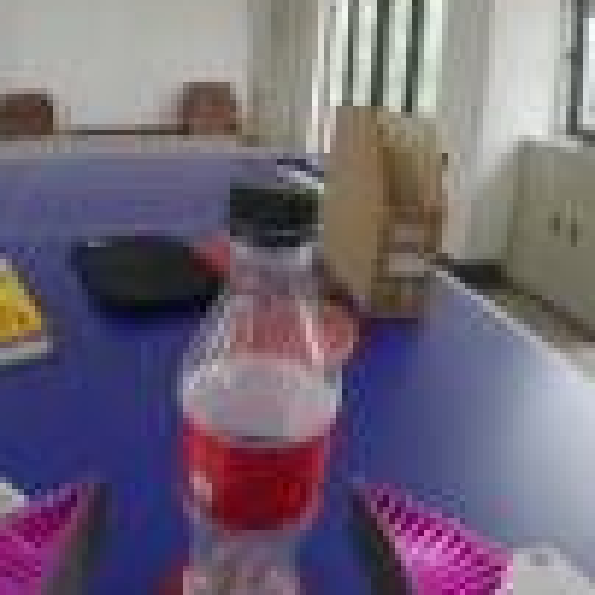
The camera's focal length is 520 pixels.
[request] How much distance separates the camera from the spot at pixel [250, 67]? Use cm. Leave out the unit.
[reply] 588.6
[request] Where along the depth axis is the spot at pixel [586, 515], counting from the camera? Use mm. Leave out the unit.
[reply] 357
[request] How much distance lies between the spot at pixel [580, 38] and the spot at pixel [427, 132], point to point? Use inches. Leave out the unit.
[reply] 127.5
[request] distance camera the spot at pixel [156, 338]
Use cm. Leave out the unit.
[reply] 55.9
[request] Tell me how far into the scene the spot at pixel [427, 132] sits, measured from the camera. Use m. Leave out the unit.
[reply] 0.658
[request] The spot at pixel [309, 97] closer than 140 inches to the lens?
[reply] no
